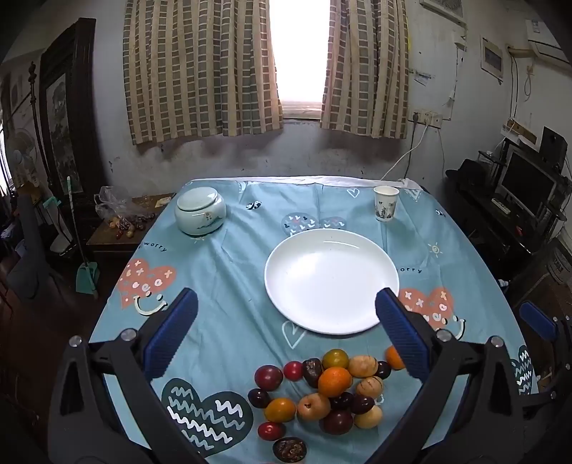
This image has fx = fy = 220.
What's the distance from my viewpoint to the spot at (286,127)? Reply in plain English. The spot at (286,127) sits 107.8 cm from the camera.
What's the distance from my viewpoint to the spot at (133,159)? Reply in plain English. The spot at (133,159) sits 113.6 cm from the camera.
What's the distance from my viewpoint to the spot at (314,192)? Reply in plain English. The spot at (314,192) sits 67.3 cm from the camera.
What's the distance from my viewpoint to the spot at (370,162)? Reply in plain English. The spot at (370,162) sits 118.4 cm from the camera.
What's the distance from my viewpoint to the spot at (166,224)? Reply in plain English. The spot at (166,224) sits 54.7 cm from the camera.
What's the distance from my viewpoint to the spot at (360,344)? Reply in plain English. The spot at (360,344) sits 30.3 cm from the camera.
